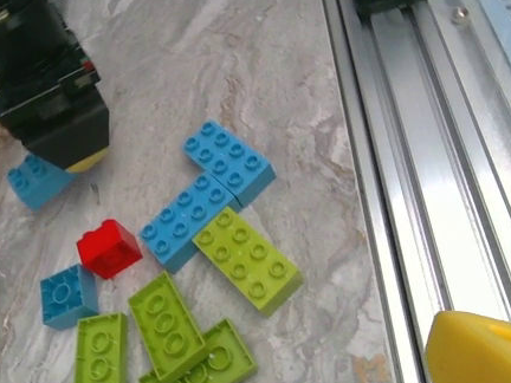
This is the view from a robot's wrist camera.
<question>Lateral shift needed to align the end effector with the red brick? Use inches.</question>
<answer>left 2.1 inches</answer>
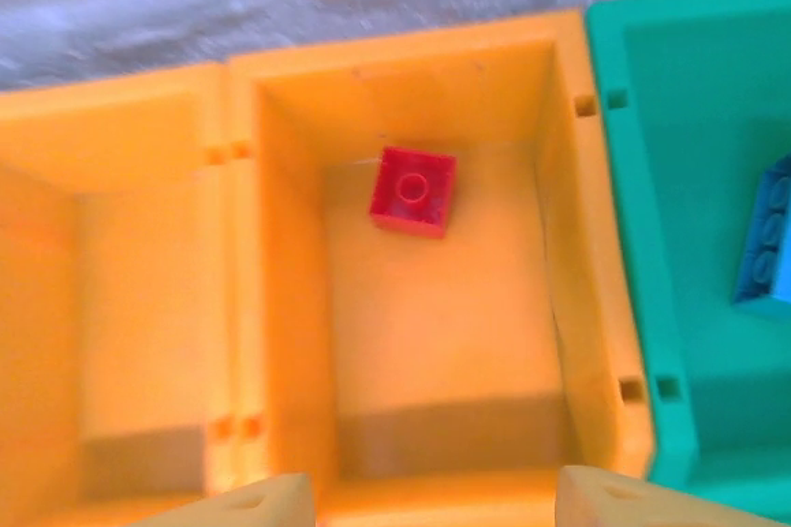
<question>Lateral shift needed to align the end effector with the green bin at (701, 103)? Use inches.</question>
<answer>right 4.4 inches</answer>
